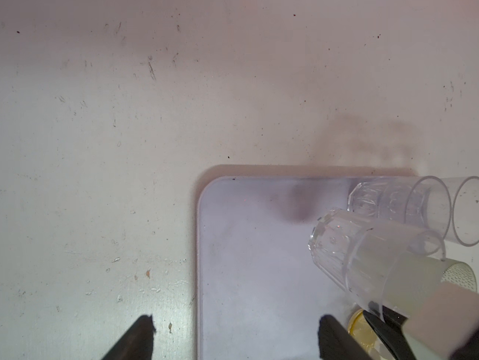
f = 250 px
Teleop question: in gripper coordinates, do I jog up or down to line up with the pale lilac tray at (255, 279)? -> You'd move down.
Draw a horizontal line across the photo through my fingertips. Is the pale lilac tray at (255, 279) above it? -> Yes.
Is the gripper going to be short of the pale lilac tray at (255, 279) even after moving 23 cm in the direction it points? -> no
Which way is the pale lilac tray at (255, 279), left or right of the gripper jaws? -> Looks like right.
